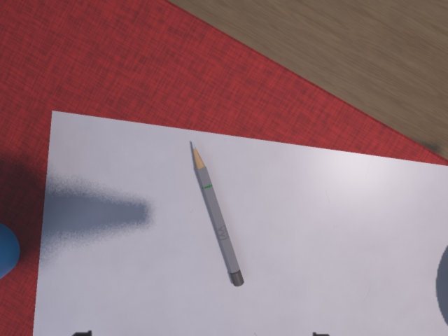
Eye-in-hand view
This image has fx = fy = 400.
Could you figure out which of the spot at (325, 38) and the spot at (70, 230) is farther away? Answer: the spot at (325, 38)
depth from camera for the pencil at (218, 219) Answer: 30.9 centimeters
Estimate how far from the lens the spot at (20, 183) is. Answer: 32.7 centimeters
